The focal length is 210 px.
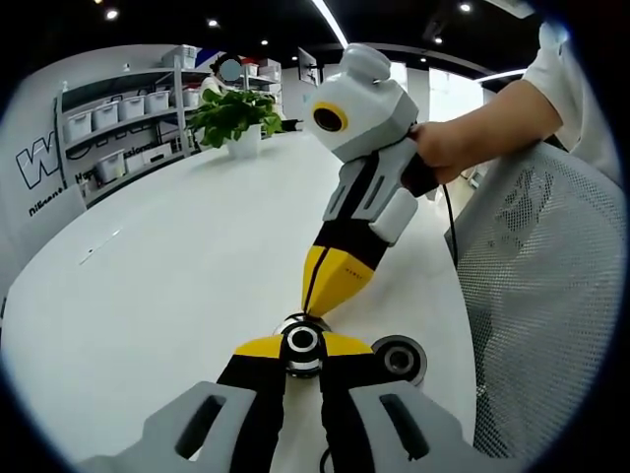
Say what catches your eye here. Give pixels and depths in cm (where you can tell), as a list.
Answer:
- wheel (301, 339): 12.2 cm
- mesh chair (550, 297)

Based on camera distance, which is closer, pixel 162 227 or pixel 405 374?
pixel 405 374

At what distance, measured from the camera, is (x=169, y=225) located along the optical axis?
0.31 meters

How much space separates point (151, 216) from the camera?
1.147ft

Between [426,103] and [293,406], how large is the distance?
6027mm

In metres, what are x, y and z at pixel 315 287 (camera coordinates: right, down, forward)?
(0.002, 0.030, 0.129)

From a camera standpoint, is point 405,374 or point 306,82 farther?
point 306,82

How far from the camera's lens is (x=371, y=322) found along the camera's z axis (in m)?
0.15

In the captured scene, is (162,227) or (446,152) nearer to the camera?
(446,152)

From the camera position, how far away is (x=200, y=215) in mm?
330

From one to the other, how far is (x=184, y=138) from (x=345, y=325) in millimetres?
2672

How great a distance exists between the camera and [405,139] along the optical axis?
0.12 meters

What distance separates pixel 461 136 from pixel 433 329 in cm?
16.8

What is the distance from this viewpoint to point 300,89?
417.3 centimetres

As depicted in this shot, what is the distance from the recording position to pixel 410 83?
376.4 centimetres

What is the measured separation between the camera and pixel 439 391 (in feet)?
0.31

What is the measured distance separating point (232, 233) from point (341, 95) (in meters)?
0.22

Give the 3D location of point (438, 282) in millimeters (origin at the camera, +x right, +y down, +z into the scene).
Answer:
(129, 43, 183)
